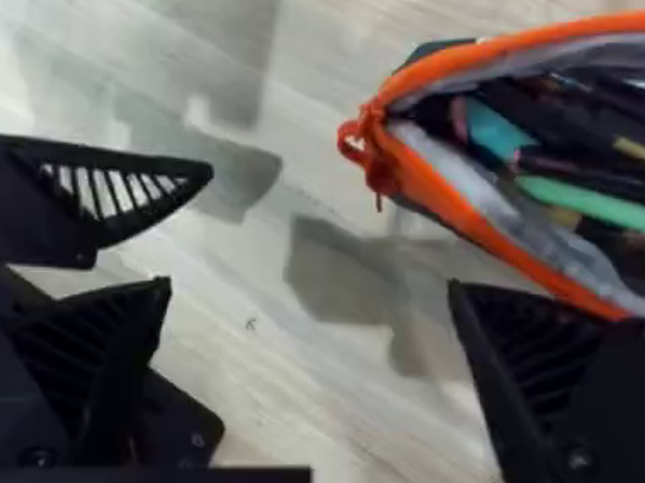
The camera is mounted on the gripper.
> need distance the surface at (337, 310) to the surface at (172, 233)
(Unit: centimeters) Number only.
11
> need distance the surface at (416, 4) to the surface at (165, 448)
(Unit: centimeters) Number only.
30
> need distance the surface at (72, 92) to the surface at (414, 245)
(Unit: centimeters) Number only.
23
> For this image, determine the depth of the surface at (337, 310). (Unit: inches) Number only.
14
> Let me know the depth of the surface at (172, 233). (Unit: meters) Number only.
0.37
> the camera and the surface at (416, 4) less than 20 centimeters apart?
no
